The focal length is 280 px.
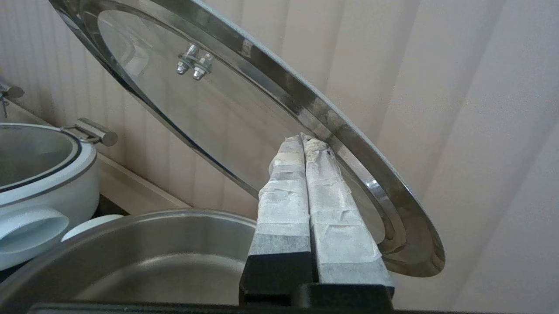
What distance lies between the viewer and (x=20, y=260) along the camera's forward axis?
0.366 meters

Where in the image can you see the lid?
(218,100)

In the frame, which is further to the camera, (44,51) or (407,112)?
(44,51)

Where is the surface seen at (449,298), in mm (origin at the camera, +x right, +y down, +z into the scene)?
(178, 148, 290)

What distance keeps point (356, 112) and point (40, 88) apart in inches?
34.22

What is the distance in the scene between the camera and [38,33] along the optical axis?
670mm

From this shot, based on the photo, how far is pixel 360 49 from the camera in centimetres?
29.7

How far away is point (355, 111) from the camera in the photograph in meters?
0.312

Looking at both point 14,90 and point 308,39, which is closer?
point 308,39

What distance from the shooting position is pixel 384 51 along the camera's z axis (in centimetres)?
28.5

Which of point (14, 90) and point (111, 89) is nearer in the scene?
point (111, 89)

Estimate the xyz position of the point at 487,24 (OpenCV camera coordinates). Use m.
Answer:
(0.178, -0.117, 0.236)

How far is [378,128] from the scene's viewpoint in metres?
0.302

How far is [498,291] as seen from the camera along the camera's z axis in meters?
0.265

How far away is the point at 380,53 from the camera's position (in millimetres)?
288

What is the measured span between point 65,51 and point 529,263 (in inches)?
34.72

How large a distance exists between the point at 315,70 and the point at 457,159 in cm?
17.9

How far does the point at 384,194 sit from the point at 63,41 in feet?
2.579
